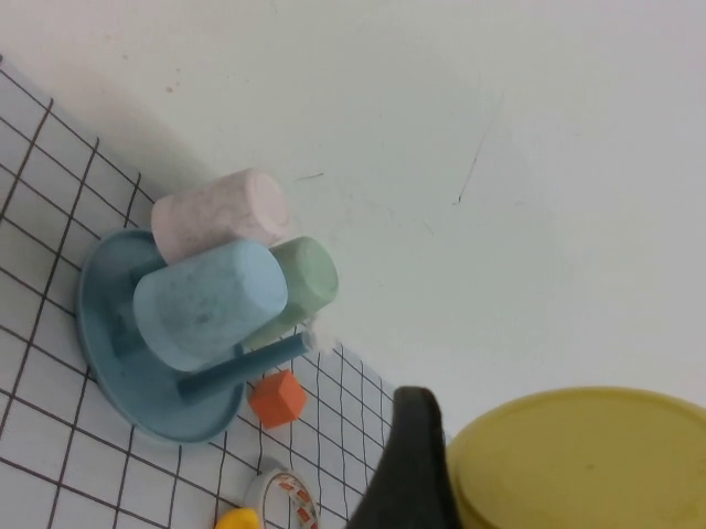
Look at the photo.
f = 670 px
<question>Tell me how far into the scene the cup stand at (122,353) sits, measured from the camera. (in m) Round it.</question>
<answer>0.48</answer>
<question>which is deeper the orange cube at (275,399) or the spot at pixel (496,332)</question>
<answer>spot at pixel (496,332)</answer>
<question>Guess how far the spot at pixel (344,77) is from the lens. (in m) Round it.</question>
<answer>0.57</answer>
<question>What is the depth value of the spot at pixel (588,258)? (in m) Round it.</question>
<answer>0.71</answer>
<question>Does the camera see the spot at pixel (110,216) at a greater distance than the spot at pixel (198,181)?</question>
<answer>No.</answer>
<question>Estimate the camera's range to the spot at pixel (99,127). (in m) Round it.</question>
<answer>0.59</answer>
